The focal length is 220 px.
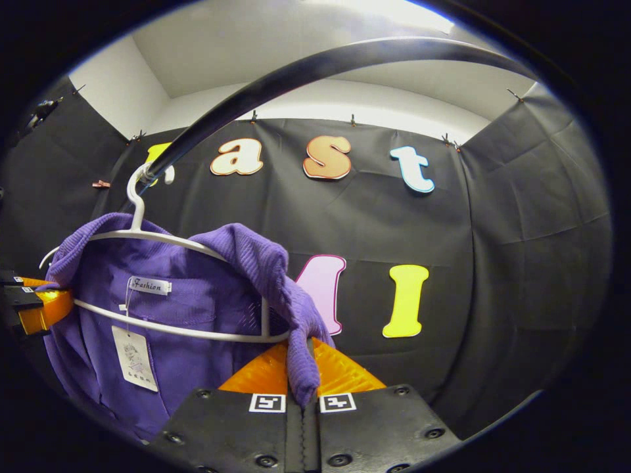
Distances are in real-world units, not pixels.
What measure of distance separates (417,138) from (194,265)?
1.168 m

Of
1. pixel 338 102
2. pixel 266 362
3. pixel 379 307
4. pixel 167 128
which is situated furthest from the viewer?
pixel 338 102

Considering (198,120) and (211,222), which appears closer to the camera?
(198,120)

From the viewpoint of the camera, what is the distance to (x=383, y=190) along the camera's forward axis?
787 millimetres

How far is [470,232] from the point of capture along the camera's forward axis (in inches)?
30.19

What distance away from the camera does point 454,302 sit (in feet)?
2.213

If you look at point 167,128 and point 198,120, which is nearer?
point 198,120

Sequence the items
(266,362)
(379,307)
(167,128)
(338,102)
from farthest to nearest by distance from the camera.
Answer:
(338,102)
(167,128)
(379,307)
(266,362)

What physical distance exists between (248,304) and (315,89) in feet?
6.099

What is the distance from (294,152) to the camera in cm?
82.0

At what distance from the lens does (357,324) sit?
0.630 metres

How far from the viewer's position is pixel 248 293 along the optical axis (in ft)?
0.564

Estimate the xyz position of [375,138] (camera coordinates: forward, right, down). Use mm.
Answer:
(878, 293, -524)

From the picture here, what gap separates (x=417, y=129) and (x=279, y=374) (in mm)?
1408

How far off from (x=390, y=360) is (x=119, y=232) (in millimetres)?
821

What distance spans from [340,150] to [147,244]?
2.745ft

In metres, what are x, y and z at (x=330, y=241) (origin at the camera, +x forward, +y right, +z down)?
(0.711, 0.050, 0.019)

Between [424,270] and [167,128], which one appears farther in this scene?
[167,128]

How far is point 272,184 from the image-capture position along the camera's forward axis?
0.762m

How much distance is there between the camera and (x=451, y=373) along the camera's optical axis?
1.928 feet

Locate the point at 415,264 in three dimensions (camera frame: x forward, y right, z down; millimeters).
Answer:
(706, 369, 113)

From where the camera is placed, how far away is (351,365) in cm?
9.4

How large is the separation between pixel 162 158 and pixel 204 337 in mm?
184
